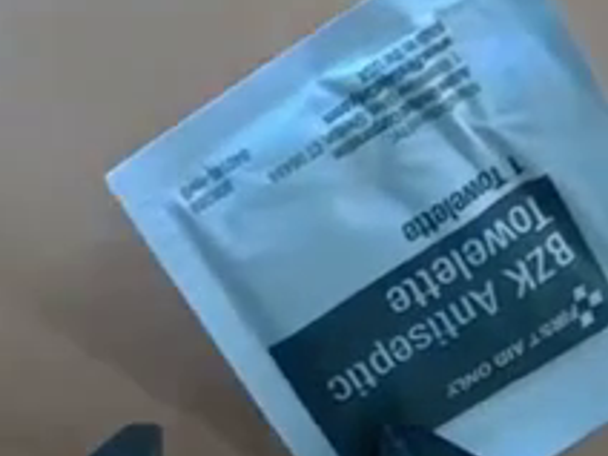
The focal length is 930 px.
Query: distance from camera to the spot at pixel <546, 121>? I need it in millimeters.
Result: Approximately 103 mm.
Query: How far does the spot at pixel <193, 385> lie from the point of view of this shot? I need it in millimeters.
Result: Approximately 111 mm.
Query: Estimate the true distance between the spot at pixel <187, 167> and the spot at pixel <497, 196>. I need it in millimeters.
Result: Approximately 33 mm.
